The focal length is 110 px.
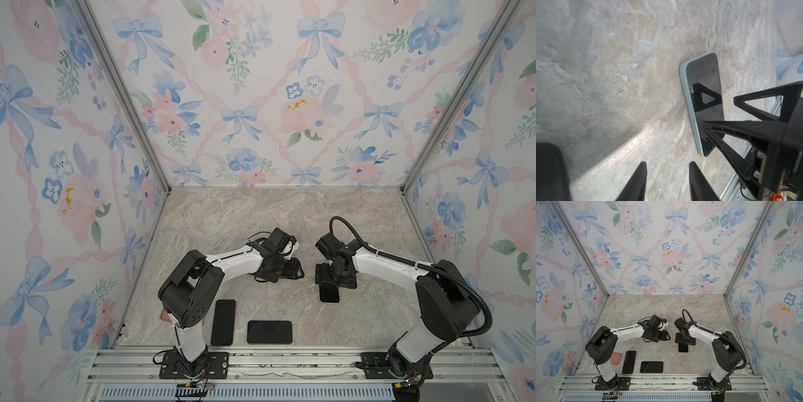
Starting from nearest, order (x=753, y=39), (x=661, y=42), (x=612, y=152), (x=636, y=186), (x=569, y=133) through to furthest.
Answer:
(x=636, y=186)
(x=569, y=133)
(x=612, y=152)
(x=661, y=42)
(x=753, y=39)

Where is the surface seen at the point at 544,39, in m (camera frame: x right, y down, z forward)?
(-0.086, -0.039, 0.076)

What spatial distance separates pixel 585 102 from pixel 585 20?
0.061 m

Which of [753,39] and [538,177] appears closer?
[538,177]

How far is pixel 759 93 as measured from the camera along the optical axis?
0.550ft

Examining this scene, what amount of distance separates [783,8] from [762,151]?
1.761ft

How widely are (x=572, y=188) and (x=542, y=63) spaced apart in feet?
0.310

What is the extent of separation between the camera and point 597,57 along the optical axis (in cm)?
9.5

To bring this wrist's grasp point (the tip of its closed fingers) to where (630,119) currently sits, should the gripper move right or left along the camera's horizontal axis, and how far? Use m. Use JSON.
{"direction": "left", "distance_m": 0.038}

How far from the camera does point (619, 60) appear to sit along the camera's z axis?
0.343 ft

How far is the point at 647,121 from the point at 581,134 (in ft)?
0.199

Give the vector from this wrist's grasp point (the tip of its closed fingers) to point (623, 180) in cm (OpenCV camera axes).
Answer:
(-4.6, 2.6, 2.4)

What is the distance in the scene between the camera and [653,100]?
0.129 meters

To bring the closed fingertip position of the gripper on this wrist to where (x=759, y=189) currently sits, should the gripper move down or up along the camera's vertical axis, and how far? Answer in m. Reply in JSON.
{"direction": "down", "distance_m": 0.018}

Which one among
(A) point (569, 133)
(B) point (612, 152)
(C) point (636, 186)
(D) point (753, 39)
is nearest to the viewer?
(C) point (636, 186)

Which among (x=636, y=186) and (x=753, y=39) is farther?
(x=753, y=39)

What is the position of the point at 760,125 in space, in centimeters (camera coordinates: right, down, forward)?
(7.4, 1.9, 9.1)

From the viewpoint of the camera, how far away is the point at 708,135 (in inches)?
5.59

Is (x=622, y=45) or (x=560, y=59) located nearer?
(x=560, y=59)

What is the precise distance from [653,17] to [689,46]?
2.28 inches

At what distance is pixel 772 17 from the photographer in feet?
1.100

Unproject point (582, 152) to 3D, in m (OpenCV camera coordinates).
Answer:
(-0.075, 0.041, 0.093)

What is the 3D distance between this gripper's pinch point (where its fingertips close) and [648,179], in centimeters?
6.1

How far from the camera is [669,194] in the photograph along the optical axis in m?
0.157

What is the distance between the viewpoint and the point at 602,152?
10.3cm

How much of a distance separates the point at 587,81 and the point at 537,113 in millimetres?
37

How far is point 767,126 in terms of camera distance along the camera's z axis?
88 millimetres
